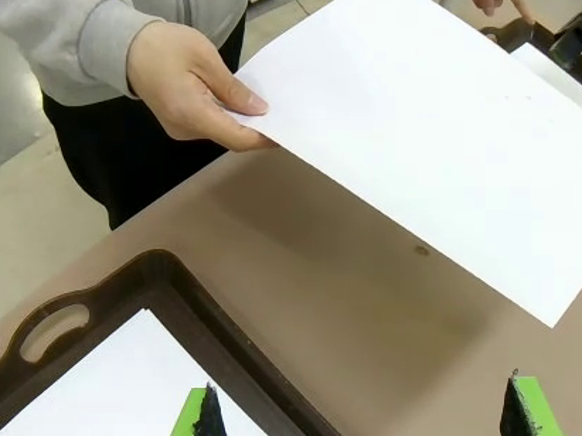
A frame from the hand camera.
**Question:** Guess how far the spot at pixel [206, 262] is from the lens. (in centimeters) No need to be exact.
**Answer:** 52

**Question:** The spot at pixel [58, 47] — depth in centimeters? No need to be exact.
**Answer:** 38

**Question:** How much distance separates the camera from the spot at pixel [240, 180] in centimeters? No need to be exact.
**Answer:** 58

